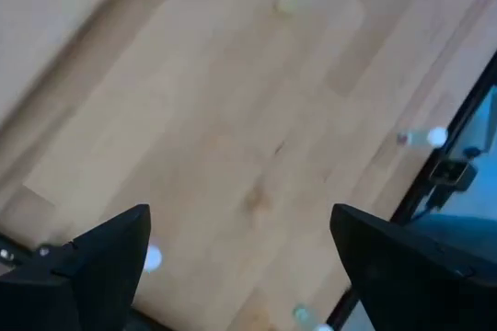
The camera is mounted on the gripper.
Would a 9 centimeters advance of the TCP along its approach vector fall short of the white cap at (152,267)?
yes
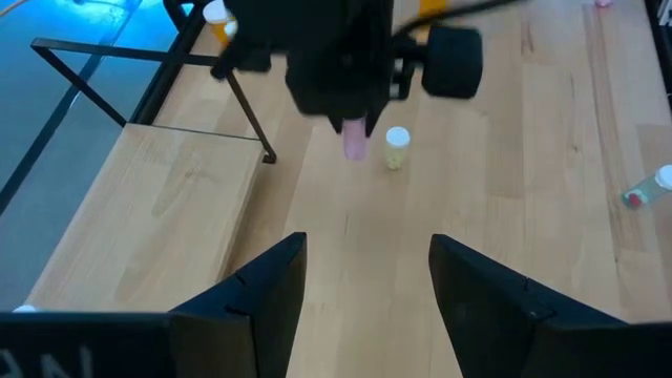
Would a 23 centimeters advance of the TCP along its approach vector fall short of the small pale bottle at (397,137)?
yes
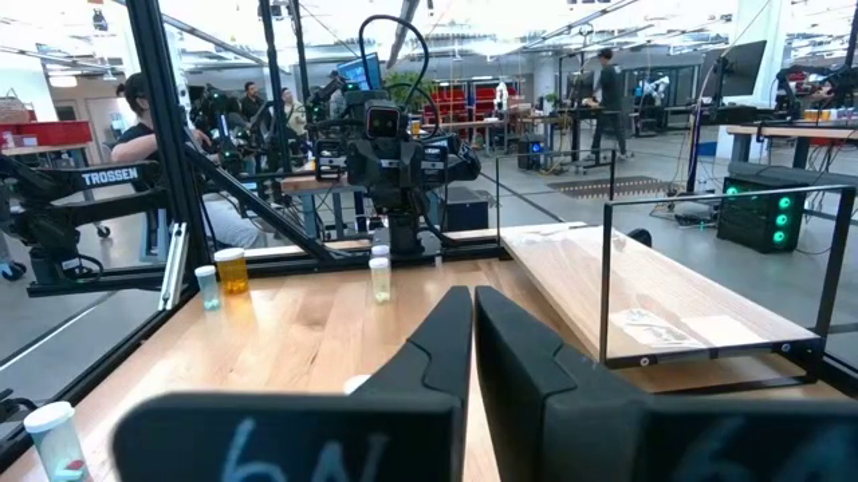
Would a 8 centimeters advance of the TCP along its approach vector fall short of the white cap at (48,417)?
yes
